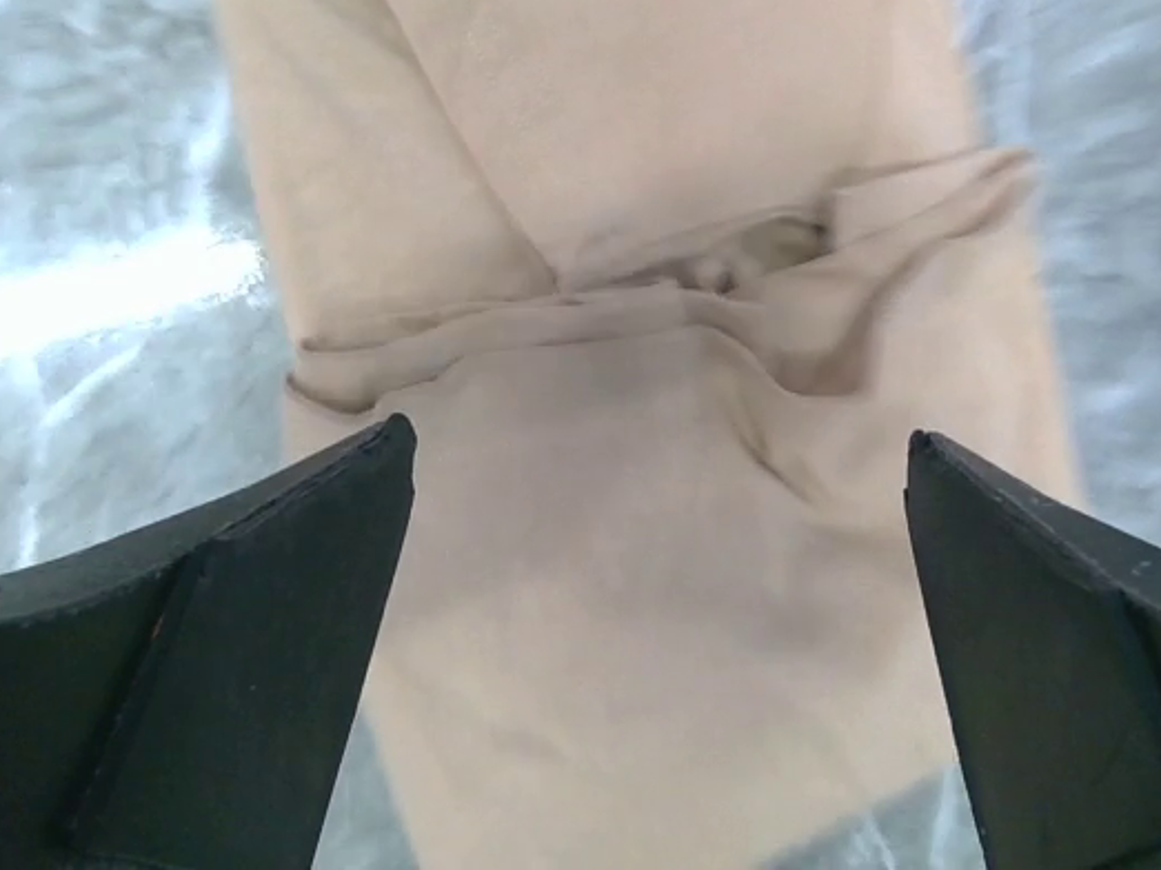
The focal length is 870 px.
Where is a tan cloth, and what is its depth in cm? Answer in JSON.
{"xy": [549, 47], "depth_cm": 25.3}
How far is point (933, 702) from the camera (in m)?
0.28
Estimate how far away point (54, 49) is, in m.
0.21
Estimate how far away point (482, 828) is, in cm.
25.1
